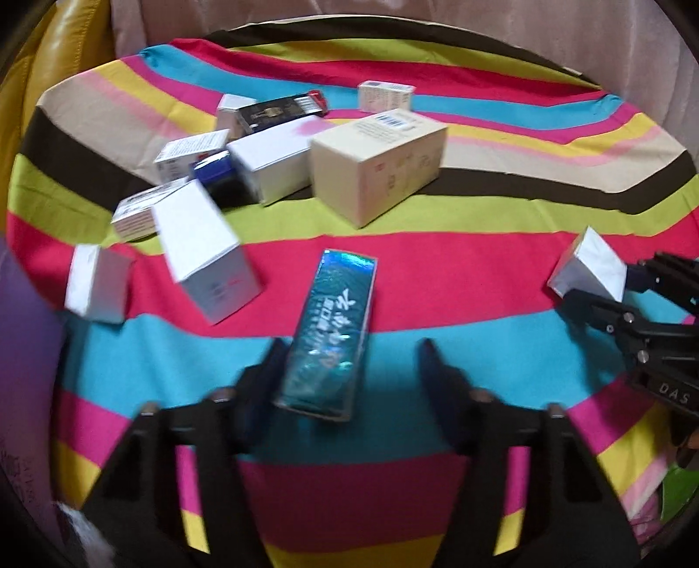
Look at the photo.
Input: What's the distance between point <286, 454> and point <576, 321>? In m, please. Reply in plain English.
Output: Straight-line distance, point <286, 454> to point <576, 321>: 0.171 m.
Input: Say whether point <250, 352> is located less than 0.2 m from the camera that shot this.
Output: yes
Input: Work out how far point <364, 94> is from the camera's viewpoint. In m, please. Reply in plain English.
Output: Looking through the camera, point <364, 94> is about 0.262 m away.
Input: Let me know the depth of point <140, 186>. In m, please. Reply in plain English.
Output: The distance from the camera to point <140, 186> comes out to 0.168 m.
